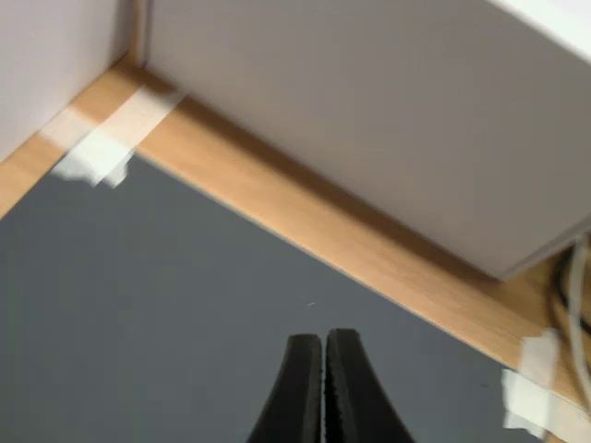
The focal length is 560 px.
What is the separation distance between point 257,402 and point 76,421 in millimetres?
106

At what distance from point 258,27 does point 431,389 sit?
0.916 ft

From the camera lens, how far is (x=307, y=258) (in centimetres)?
41.8

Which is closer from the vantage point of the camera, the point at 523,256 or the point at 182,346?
the point at 182,346

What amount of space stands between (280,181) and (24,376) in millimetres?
224

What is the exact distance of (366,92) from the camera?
1.268ft

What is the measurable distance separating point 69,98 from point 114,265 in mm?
139

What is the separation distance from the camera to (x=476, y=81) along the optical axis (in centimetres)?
34.7

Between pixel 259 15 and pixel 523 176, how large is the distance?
20.9 cm

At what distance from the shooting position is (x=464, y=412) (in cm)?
39.6

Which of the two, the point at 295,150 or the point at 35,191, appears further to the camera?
the point at 295,150

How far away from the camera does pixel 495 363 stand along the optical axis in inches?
16.66

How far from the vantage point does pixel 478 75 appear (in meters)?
0.344

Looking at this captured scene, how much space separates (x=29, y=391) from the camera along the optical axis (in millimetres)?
320

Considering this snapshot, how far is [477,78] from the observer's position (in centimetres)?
34.5

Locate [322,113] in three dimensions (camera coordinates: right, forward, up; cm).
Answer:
(1.9, 41.5, 8.1)

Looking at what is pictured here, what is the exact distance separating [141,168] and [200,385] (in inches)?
6.46

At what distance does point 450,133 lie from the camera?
38.2cm

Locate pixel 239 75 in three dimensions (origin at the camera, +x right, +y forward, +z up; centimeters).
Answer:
(-4.3, 42.3, 11.1)

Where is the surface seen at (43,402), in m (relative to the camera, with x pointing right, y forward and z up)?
(-0.143, 0.320, -0.102)
